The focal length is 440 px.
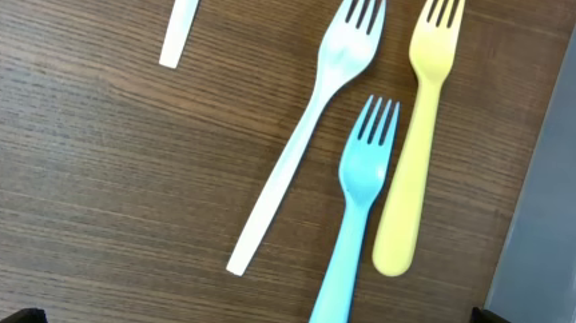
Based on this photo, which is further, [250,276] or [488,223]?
[488,223]

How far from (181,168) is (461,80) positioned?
0.162m

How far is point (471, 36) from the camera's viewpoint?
253 millimetres

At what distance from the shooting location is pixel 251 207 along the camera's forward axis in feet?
0.734

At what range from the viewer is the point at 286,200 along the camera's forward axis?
0.746 feet

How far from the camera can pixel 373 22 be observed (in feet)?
0.794

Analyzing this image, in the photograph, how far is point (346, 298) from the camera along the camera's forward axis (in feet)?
0.737

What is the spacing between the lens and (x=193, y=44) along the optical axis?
0.223 meters

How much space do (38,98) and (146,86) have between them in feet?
0.174

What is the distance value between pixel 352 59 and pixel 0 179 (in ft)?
0.606

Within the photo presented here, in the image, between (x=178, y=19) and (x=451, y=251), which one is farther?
(x=451, y=251)

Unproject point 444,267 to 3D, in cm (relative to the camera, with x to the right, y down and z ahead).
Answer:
(8.5, 5.9, 24.2)

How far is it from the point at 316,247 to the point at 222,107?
0.088 metres

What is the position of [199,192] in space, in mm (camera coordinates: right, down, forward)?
(-45, 16, 219)

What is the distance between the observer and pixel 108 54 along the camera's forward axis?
21.4 centimetres

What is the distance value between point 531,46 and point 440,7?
0.200 feet

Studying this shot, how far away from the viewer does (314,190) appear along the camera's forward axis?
0.230 m

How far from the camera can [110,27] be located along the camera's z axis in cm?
21.5

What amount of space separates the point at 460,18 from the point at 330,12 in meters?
0.071

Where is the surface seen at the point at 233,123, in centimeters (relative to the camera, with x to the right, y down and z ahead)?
(-2.9, -2.0, 22.4)
